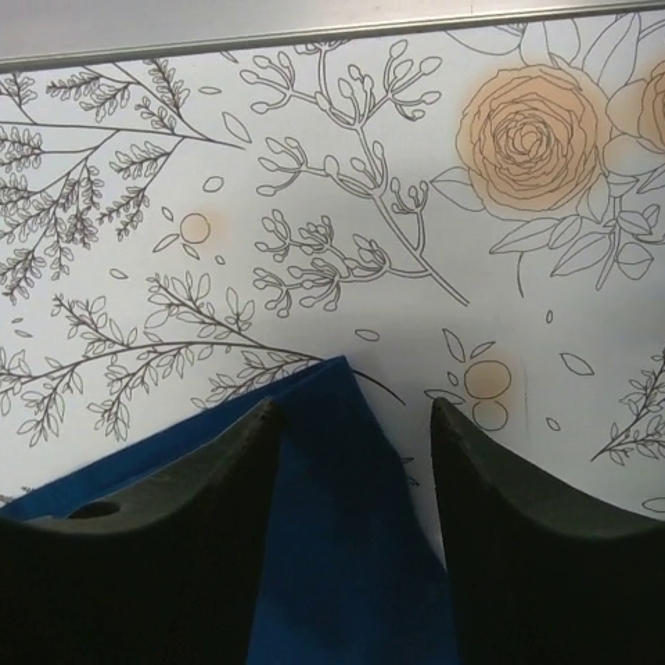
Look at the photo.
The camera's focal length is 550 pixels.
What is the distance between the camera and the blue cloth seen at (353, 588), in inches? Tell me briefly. From the viewpoint of this photo, the blue cloth seen at (353, 588) is 6.2 inches away.
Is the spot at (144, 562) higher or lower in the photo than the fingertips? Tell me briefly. The spot at (144, 562) is lower in the photo.
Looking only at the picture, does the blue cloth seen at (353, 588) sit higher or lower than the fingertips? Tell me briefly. The blue cloth seen at (353, 588) is lower in the picture.
